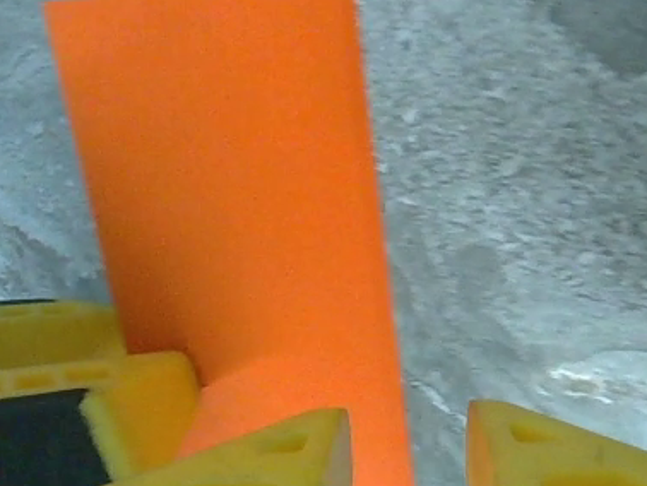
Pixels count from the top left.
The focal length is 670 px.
Taking depth into account, point (x=418, y=295) and point (x=142, y=2) are 10.3 cm apart.
In this photo, of point (x=529, y=295) and point (x=363, y=409), the one closer to the camera is point (x=529, y=295).
Point (x=100, y=337) lies at roughly 22.7 cm from the camera.
The estimated depth of point (x=512, y=53) from the camera is 10.7 cm.
